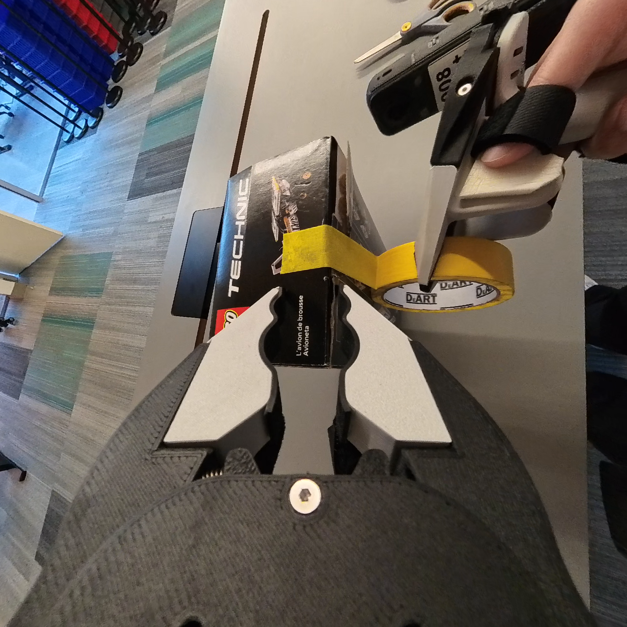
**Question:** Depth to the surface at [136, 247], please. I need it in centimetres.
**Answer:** 204.2 centimetres

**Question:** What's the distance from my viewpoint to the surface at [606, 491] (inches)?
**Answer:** 12.0 inches

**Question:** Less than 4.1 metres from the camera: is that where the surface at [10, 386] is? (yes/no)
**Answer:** yes

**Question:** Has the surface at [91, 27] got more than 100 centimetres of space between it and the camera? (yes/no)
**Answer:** yes

